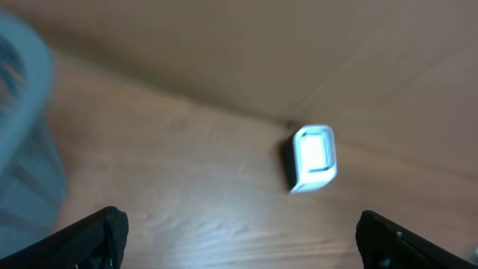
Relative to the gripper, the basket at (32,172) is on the left.
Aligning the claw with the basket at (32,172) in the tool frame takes 21.5 centimetres left and 7.2 centimetres down.
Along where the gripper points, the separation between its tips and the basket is 13.5 centimetres.
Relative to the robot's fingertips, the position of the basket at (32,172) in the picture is higher.
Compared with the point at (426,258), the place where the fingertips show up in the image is higher.
